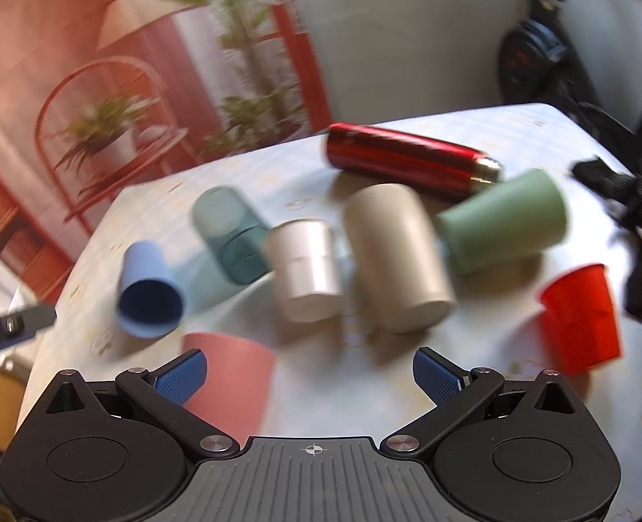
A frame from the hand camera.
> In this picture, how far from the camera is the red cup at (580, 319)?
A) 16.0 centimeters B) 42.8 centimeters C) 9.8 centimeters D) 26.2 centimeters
A
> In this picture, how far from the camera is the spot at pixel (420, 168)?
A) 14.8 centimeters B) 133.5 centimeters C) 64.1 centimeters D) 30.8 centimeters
D
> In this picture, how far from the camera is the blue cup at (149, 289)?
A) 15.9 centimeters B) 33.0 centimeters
B
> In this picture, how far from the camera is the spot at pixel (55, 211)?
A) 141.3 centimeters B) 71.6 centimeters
B
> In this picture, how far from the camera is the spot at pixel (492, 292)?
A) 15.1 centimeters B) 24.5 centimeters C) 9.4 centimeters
B
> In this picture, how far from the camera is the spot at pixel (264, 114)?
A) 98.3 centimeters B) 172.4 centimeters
A
